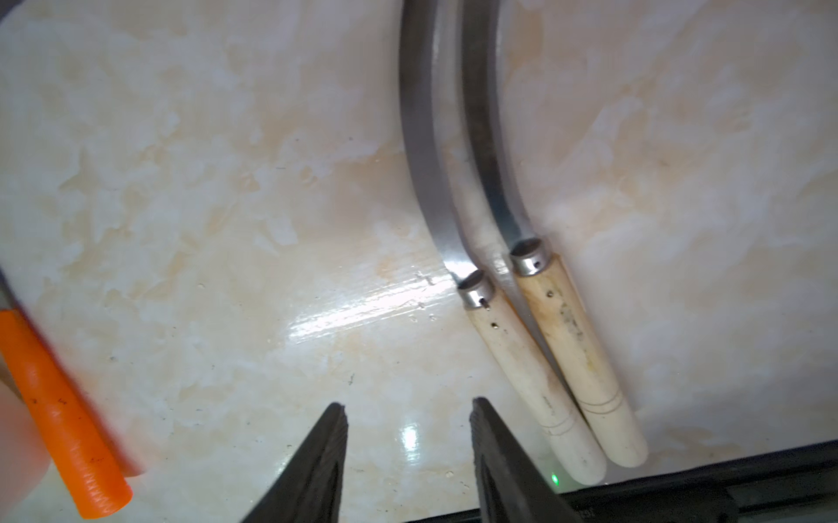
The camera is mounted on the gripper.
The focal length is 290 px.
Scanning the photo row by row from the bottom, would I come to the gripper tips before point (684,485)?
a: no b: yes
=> a
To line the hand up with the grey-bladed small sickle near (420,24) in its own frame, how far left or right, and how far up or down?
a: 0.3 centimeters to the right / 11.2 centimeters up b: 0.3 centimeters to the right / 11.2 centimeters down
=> a
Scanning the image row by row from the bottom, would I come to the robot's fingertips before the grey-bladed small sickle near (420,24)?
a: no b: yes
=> b
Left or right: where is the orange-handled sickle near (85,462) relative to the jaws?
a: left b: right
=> a
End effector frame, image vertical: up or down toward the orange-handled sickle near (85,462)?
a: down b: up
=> a
